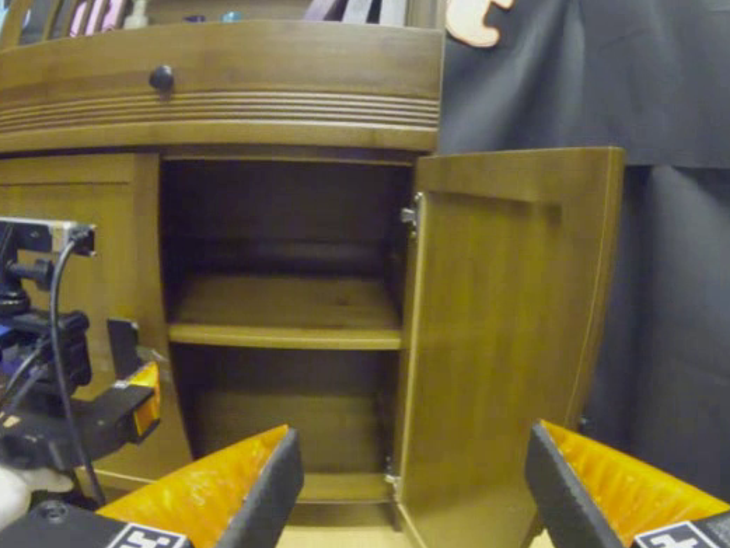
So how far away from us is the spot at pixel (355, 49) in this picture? From the viewpoint of this photo, the spot at pixel (355, 49) is 15.5 in away.
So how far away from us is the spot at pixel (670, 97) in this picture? From the viewpoint of this photo, the spot at pixel (670, 97) is 28.2 in away.
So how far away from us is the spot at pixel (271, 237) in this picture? From the viewpoint of this photo, the spot at pixel (271, 237) is 31.2 in away.
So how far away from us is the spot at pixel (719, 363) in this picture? From the viewpoint of this photo, the spot at pixel (719, 363) is 24.9 in away.
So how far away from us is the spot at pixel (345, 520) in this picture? From the viewpoint of this photo, the spot at pixel (345, 520) is 23.8 in away.
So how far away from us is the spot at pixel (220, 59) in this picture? From the viewpoint of this photo, the spot at pixel (220, 59) is 15.1 in away.
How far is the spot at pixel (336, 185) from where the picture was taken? The distance from the camera to the spot at pixel (336, 185) is 31.0 in.
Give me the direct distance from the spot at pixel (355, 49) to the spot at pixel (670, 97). distance from the spot at pixel (355, 49) to the spot at pixel (670, 97) is roughly 29.7 in
